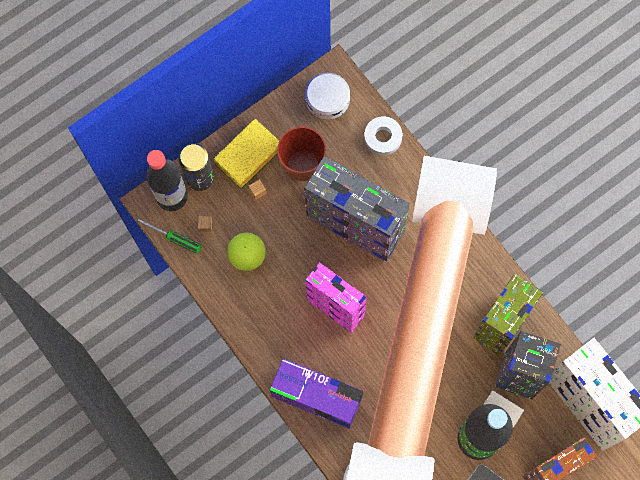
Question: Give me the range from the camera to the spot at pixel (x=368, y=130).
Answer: 2.54 metres.

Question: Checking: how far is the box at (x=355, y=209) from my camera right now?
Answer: 2.31 metres.

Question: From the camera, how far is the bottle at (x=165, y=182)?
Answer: 2.37 metres.

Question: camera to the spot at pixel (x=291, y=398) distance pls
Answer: 2.34 metres.

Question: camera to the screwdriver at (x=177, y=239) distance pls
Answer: 2.49 metres.

